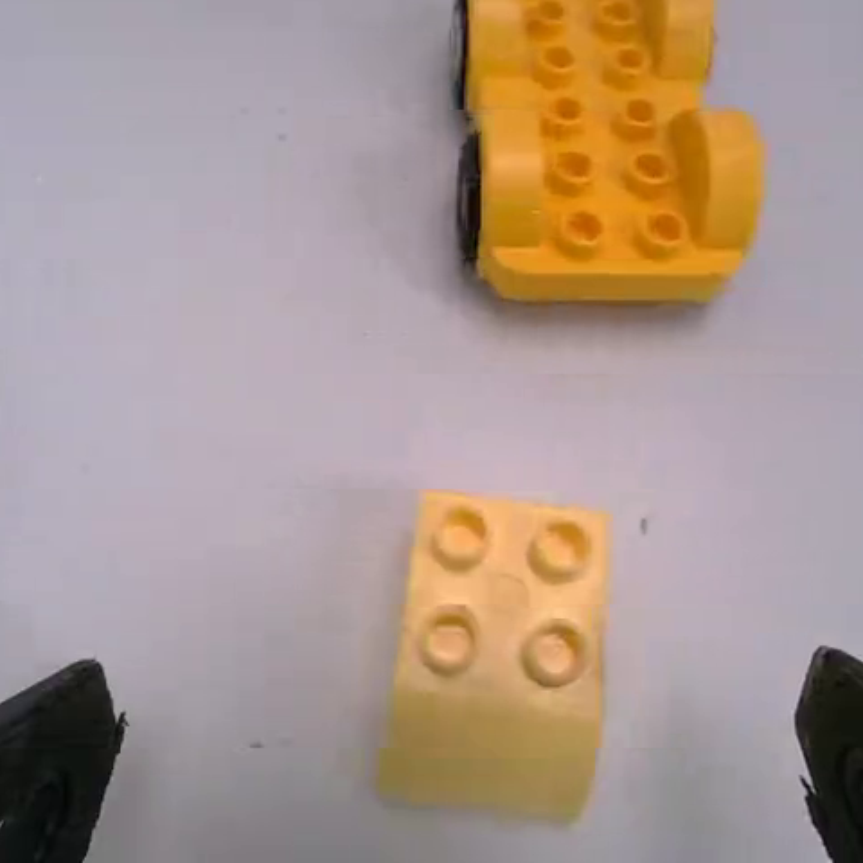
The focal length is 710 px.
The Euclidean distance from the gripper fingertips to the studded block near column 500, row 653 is 16 mm.
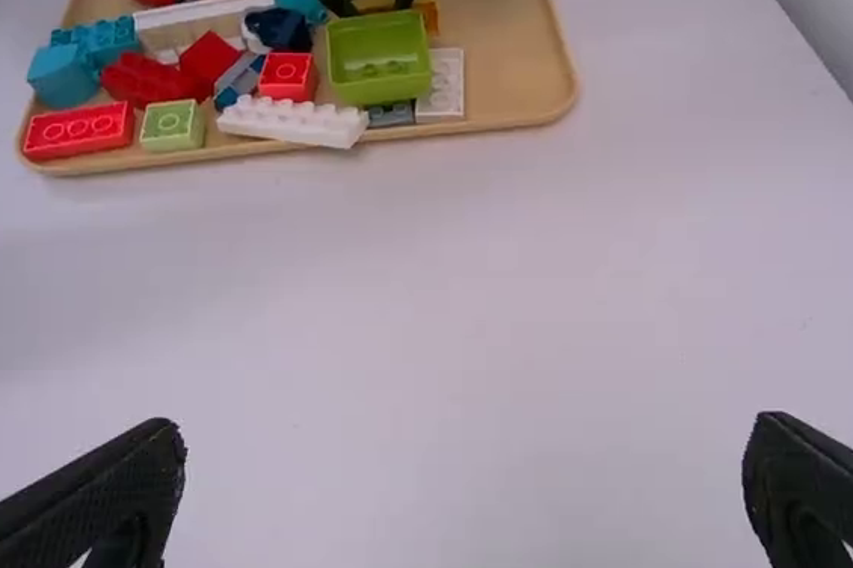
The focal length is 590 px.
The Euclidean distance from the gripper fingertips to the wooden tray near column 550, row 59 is 383 mm.
